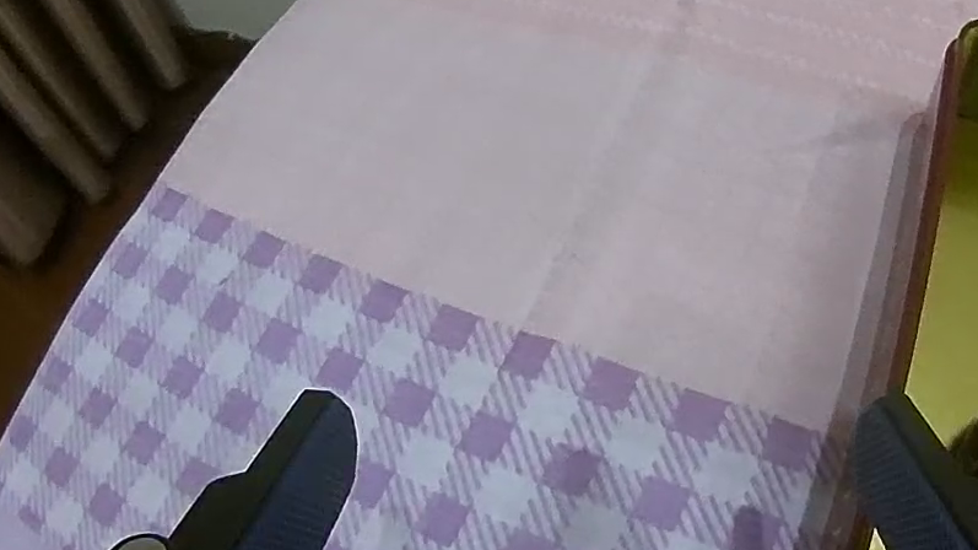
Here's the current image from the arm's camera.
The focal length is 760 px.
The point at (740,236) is 0.0 inches above the table.
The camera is 7.8 inches above the table.
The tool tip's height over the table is 2.8 inches.
